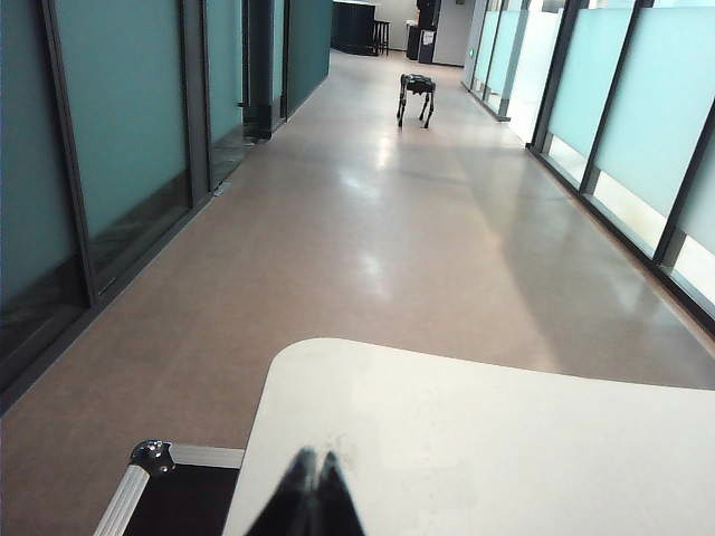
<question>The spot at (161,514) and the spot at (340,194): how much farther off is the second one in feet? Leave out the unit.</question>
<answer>8.2</answer>
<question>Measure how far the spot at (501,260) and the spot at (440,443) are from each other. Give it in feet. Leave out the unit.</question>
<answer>7.1</answer>
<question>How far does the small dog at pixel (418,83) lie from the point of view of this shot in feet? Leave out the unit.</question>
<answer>16.4</answer>
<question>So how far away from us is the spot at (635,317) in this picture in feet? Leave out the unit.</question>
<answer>6.7</answer>
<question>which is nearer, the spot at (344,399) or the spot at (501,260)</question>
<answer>spot at (344,399)</answer>
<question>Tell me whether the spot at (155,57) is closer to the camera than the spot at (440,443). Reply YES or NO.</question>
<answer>NO</answer>
